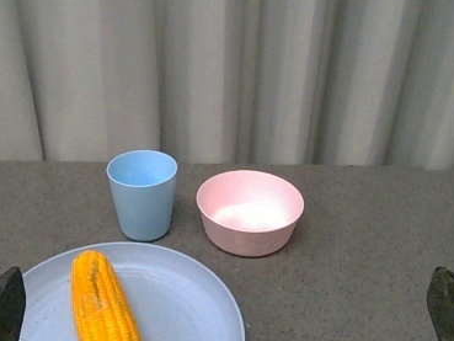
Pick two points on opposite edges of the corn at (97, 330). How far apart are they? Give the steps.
Actual span ≈ 4.7 cm
Endpoints: (77, 335), (135, 321)
Span in the image = sqrt((135 - 77)^2 + (335 - 321)^2) = 60 px
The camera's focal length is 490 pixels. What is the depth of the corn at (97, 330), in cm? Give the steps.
Depth = focal length * actual span / span in the image = 490 * 4.7 / 60 = 38.4 cm
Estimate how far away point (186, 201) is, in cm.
63.4
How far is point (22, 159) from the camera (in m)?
0.730
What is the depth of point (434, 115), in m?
0.680
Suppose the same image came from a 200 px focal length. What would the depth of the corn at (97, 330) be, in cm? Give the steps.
Depth = focal length * actual span / span in the image = 200 * 4.7 / 60 = 15.7 cm
